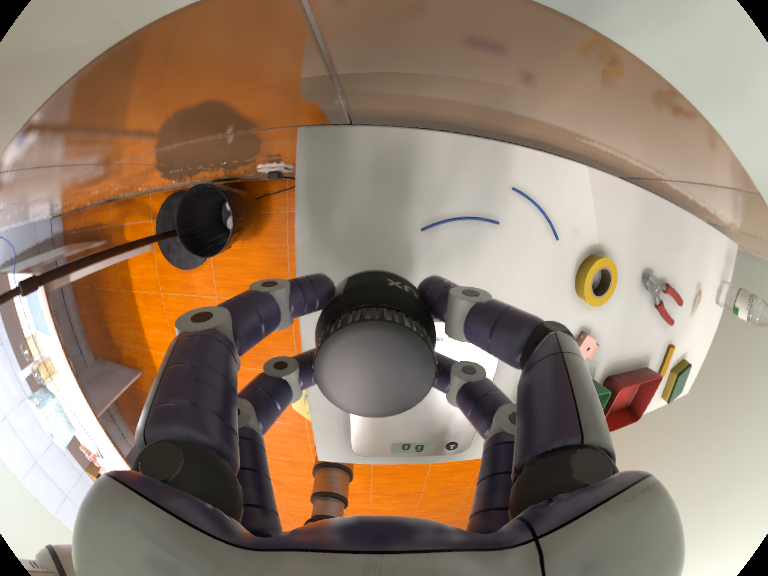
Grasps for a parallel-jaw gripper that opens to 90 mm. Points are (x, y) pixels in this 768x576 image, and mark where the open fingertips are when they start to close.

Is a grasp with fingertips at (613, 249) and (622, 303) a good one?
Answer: No

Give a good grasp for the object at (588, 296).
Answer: [[581, 308], [605, 247]]

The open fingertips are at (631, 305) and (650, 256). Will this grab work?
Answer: No

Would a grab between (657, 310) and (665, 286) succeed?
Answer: No

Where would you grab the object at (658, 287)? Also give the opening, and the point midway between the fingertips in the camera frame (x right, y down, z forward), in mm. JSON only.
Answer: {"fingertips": [[652, 314], [669, 278]], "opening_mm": 68, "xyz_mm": [453, 14, 285]}

